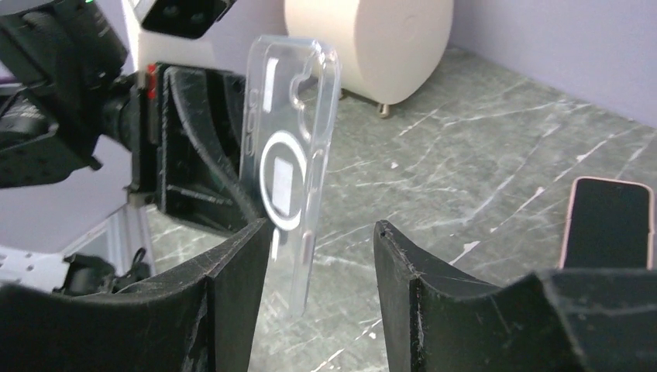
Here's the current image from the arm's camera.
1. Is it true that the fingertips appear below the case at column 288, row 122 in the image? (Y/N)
Y
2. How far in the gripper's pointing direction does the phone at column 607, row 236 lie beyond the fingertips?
11.1 centimetres
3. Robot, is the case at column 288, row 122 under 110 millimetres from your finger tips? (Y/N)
Y
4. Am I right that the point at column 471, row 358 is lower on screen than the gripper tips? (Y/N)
Y
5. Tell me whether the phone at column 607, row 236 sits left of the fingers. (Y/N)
N
